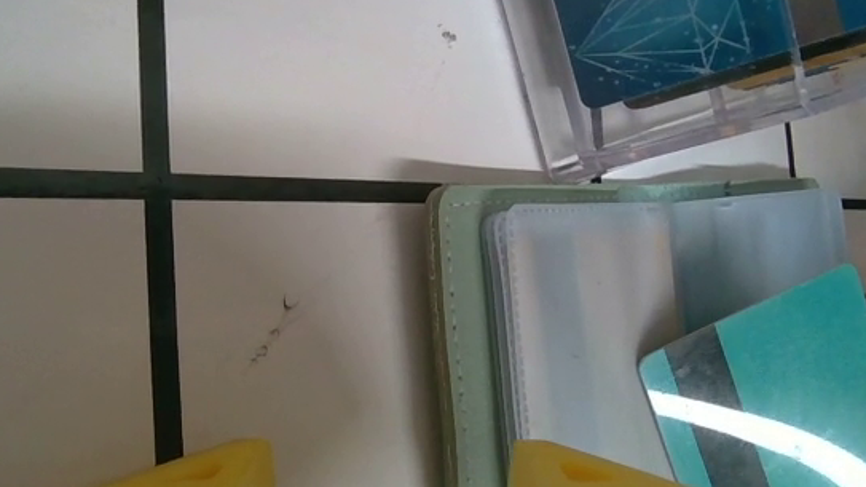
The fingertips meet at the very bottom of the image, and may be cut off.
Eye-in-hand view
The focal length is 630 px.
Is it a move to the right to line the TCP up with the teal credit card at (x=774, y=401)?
Yes
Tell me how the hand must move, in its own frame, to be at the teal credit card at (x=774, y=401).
Right 88 mm, down 25 mm, forward 43 mm
